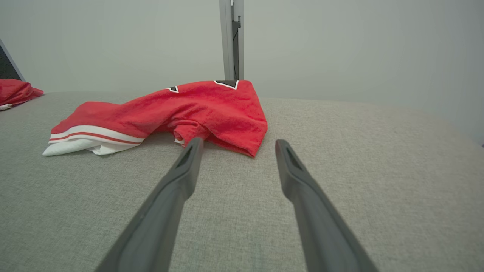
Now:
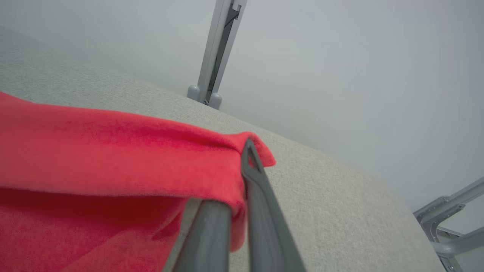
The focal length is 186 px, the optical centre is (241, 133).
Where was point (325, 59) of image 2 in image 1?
[326, 29]
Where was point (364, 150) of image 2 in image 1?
[398, 98]
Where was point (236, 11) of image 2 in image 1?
[238, 21]
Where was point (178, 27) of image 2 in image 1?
[199, 52]
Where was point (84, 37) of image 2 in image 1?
[135, 86]
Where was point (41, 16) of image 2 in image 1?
[102, 81]
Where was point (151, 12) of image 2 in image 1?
[177, 49]
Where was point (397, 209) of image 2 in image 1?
[428, 121]
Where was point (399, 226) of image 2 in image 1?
[431, 130]
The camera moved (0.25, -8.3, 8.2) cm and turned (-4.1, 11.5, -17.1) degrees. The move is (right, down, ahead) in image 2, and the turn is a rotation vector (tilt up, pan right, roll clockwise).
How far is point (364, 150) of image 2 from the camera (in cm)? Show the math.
Same point in image 1: (398, 98)
Lens distortion: too large to triangulate
Estimated depth ~ 64.3 cm
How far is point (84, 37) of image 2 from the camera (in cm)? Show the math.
Same point in image 1: (135, 86)
Lens distortion: too large to triangulate
Estimated depth ~ 56.9 cm
